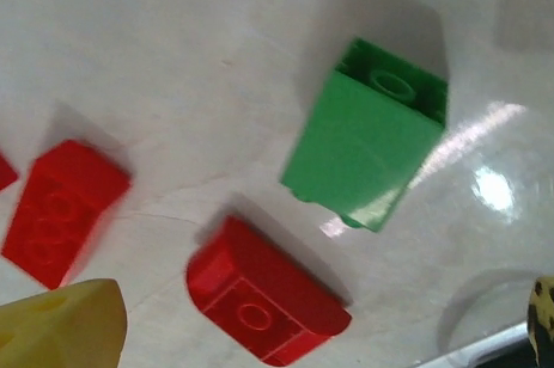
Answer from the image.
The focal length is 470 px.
Question: Let me know if the rounded red brick at (263, 298) or the green brick at (365, 136) is nearer to the fingertips.
Answer: The green brick

